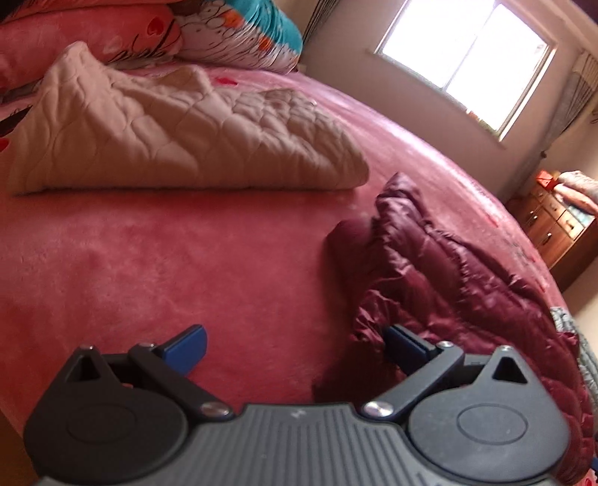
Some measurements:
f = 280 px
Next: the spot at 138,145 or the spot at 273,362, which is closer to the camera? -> the spot at 273,362
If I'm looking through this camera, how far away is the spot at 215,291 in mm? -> 176 millimetres
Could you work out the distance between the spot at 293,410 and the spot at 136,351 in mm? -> 61 millimetres
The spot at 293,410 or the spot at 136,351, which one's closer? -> the spot at 293,410
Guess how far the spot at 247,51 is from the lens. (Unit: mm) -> 648 millimetres
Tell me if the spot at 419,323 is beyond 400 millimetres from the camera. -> no
